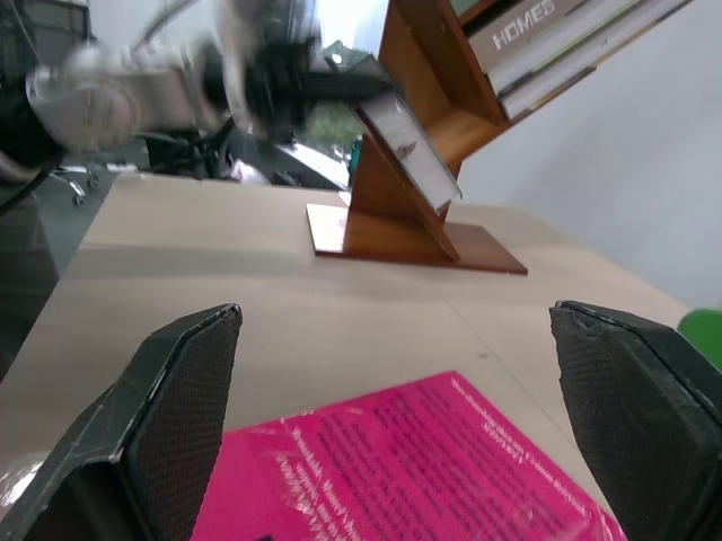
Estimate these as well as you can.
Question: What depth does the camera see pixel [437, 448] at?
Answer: about 25.9 cm

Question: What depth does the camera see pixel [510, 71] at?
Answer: about 43.0 cm

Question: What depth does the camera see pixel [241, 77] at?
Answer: about 30.2 cm

